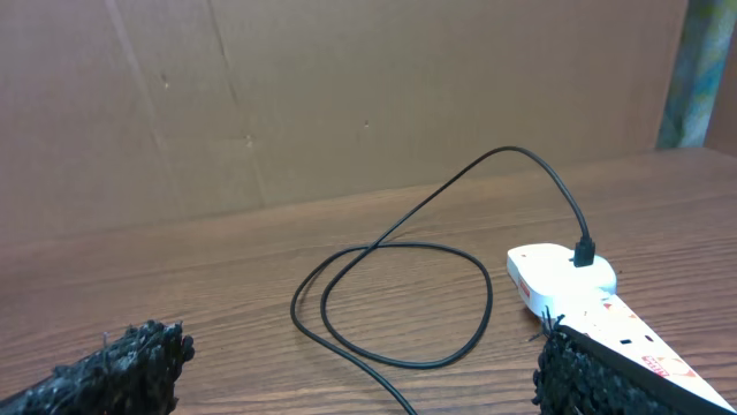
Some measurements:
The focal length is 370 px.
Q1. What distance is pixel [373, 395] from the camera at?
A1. Approximately 29.4 cm

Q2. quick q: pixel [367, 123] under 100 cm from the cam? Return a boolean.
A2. True

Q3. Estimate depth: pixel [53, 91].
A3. Approximately 57.1 cm

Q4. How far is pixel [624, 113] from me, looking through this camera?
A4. Approximately 58.6 cm

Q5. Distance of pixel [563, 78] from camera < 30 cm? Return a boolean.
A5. False

